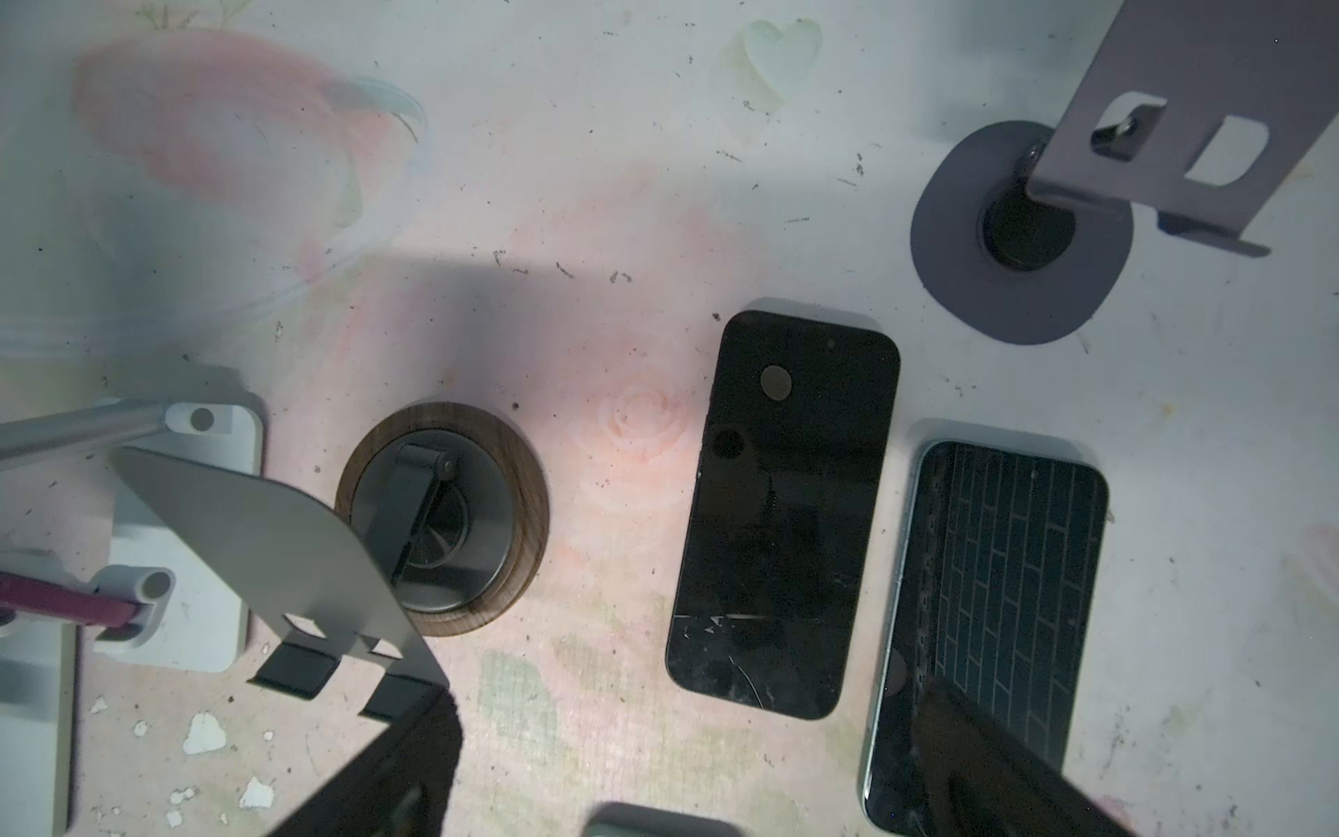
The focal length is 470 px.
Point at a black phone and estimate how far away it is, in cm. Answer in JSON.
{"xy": [806, 379], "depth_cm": 19.3}
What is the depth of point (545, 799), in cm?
20.3
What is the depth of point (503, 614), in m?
0.21
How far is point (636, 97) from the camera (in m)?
0.21
